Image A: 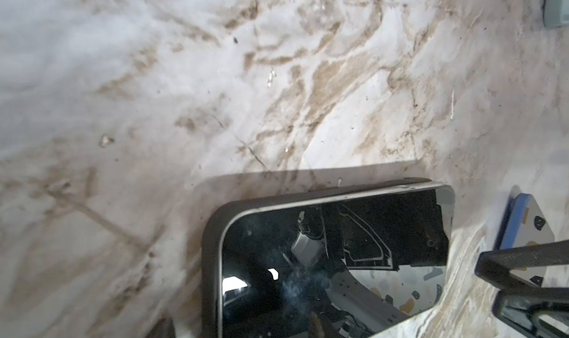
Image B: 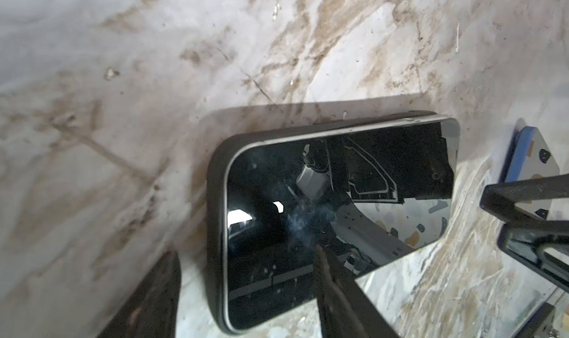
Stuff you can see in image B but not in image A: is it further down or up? down
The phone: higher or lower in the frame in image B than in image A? higher
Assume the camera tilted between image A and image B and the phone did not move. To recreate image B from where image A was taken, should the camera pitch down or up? down
